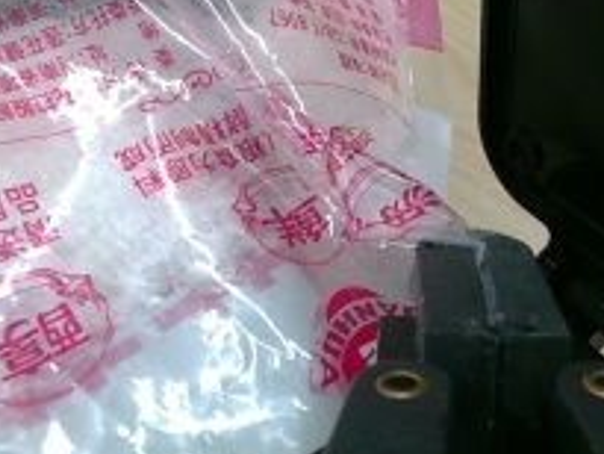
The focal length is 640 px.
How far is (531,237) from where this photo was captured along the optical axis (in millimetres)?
237

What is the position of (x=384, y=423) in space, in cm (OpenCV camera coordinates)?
(0.8, 2.0, 6.4)

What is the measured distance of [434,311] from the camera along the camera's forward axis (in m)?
0.082

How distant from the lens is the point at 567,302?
129mm

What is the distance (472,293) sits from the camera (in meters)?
0.086

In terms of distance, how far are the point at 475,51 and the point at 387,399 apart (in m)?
0.274

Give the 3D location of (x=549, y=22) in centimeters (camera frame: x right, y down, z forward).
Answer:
(4.4, -3.7, 10.9)

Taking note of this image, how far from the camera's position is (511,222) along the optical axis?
245 millimetres

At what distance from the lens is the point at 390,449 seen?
0.197ft

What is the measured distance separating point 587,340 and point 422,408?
76 mm

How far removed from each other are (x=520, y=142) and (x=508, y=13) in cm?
2.8

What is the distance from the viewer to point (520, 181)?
0.137 meters

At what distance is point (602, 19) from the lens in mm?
98

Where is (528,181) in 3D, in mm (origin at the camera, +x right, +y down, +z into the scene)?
(50, -10, 135)

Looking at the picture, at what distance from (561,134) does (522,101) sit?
1.1 centimetres

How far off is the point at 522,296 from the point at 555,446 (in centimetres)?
2.2

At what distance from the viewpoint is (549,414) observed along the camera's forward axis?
7.2 cm
